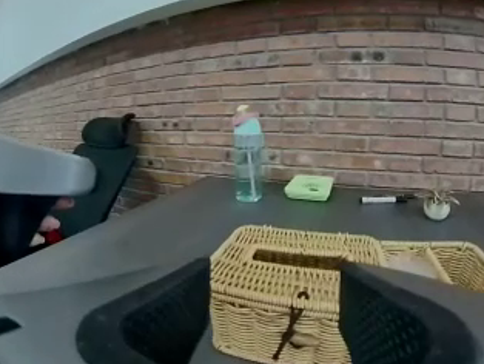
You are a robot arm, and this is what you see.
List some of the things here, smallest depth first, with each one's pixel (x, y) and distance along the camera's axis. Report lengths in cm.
small potted plant: [438, 204]; 47.9 cm
clear blue water bottle: [248, 136]; 62.8 cm
green plastic box: [302, 187]; 68.5 cm
black office chair: [105, 142]; 90.1 cm

